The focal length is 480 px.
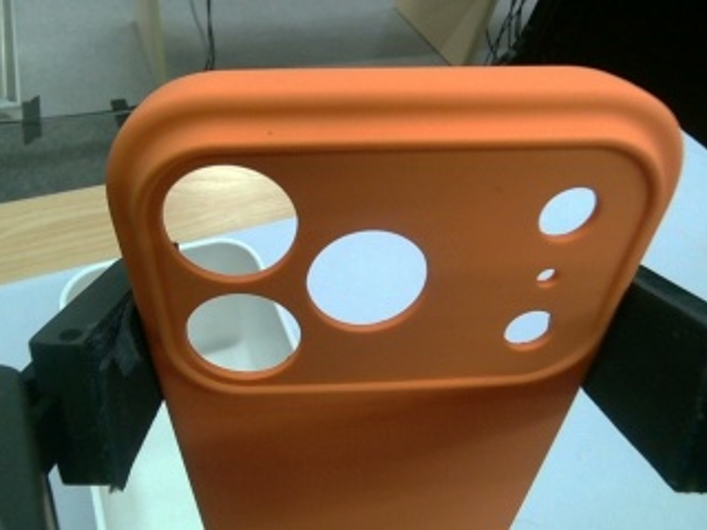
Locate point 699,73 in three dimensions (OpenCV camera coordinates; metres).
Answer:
(0.774, -0.430, 1.132)

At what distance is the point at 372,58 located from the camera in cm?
192.4

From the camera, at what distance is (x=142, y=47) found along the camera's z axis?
70.60 inches

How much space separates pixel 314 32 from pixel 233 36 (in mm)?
346

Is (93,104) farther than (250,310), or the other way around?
(93,104)

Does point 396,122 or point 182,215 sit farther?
point 182,215

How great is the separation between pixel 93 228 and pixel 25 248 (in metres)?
0.05

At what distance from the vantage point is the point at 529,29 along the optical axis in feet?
4.88

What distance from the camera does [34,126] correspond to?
54.60 inches

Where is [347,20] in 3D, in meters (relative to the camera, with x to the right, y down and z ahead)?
(-0.028, -1.065, 2.080)

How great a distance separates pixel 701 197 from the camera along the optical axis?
52.4 cm

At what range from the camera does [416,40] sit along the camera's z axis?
6.739 ft

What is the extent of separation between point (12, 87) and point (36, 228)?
1580 millimetres

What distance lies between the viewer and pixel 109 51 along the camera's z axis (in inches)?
68.52

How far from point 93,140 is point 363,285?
1.36 m

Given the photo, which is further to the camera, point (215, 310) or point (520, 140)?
point (215, 310)

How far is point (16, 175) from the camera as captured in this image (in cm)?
125.6
